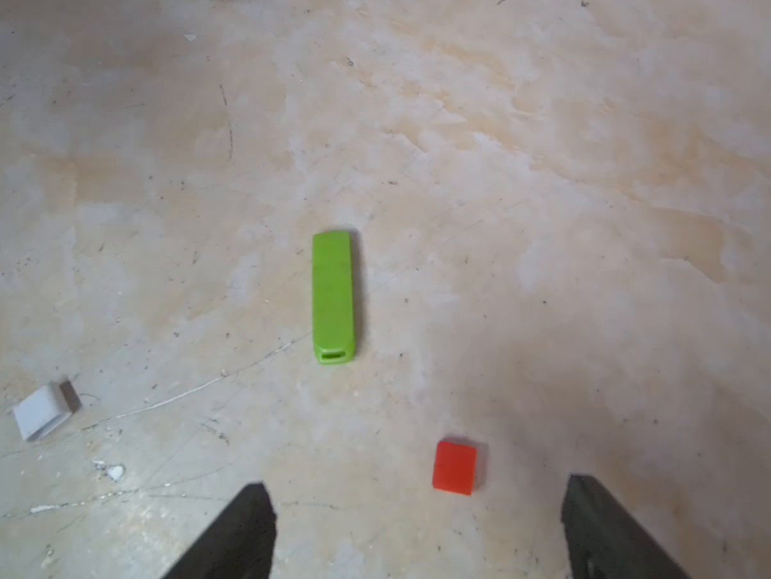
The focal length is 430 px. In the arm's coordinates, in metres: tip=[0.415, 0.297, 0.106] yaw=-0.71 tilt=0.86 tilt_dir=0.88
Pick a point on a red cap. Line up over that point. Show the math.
Red cap: at (456, 467)
Where the gripper would land: (422, 491)
Offset right in the picture ~ 0.014 m
Offset up in the picture ~ 0.008 m
Picture right, in the arm's axes = (cos(yaw), sin(yaw)) = (cos(-0.71), sin(-0.71)) = (0.758, -0.652)
Picture up, in the arm's axes = (-sin(yaw), cos(yaw)) = (0.652, 0.758)
Move = offset right * picture right + offset up * picture up = 0.014 * (0.758, -0.652) + 0.008 * (0.652, 0.758) = (0.016, -0.003) m
New position = tip + move = (0.415, 0.297) + (0.016, -0.003) = (0.431, 0.294) m
Length of the move = sqrt(0.016**2 + (-0.003)**2) = 0.016 m
Lined up before the move (within 0.02 m)? 0.016 < 0.02, so yes
